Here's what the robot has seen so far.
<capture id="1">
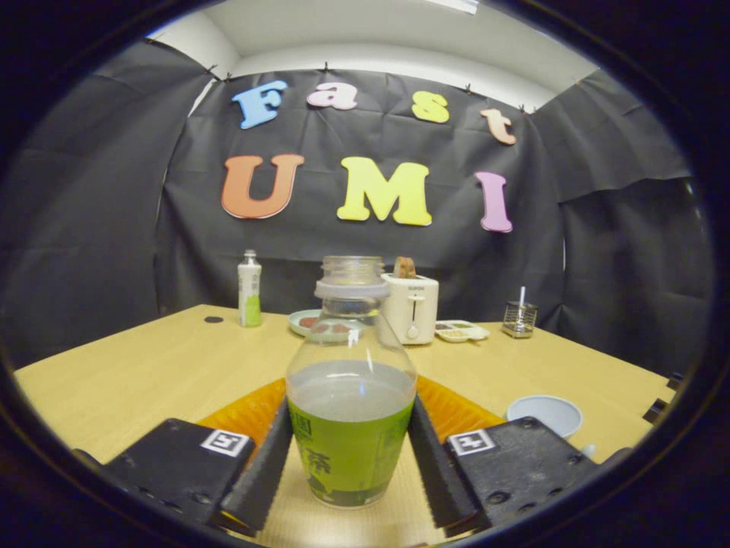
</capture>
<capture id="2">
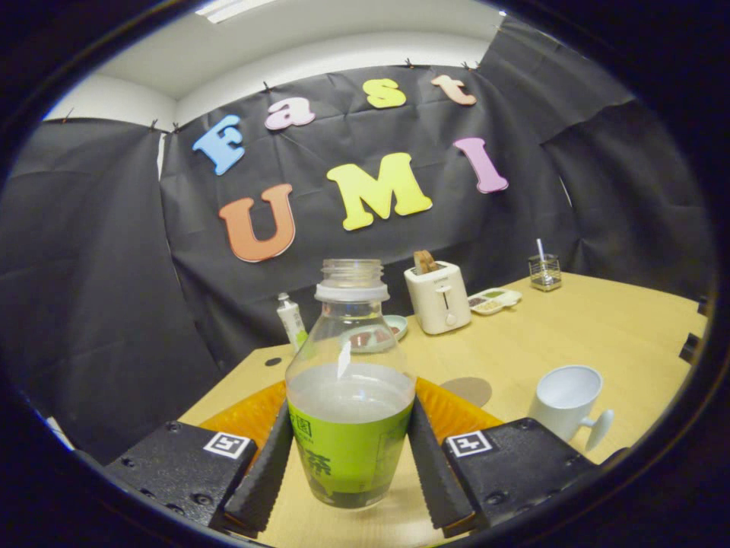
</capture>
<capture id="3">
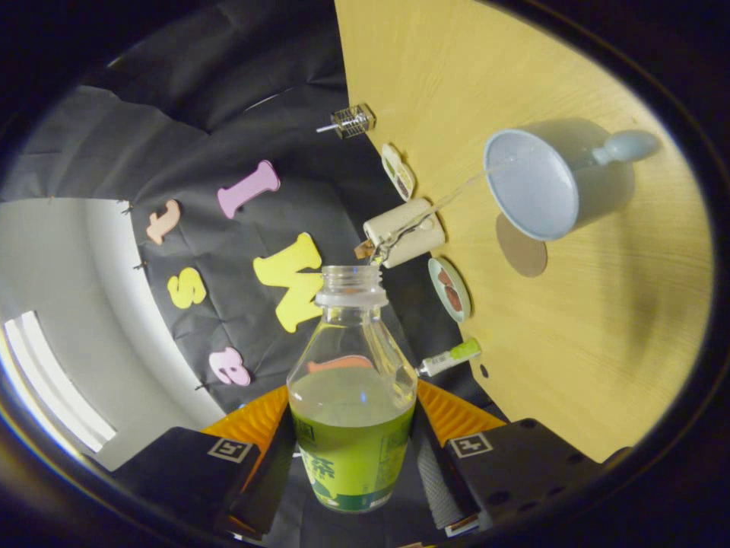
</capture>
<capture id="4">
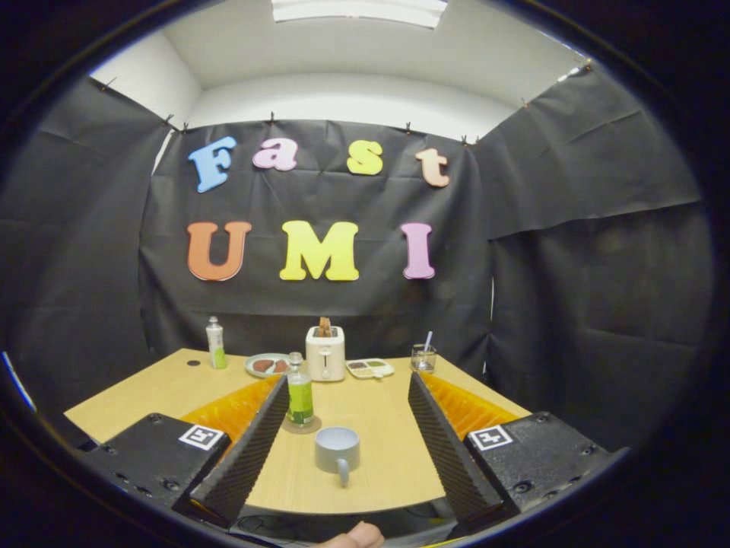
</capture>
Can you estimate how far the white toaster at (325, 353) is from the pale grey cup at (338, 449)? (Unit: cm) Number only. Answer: 44
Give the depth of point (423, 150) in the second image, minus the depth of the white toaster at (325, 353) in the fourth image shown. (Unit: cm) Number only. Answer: 15
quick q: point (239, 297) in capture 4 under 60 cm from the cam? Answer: No.
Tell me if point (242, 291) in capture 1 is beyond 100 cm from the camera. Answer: No.
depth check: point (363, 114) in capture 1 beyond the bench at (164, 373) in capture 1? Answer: Yes.
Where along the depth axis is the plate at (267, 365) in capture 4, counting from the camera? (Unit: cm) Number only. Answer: 79
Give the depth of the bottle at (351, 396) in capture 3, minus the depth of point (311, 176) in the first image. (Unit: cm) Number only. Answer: -74
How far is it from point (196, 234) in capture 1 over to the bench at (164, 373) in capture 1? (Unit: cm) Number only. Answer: 70
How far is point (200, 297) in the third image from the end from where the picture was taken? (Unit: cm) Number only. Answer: 84
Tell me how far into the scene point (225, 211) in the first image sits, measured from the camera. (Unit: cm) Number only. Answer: 78
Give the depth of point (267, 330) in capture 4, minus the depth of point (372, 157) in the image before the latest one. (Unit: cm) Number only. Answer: 19
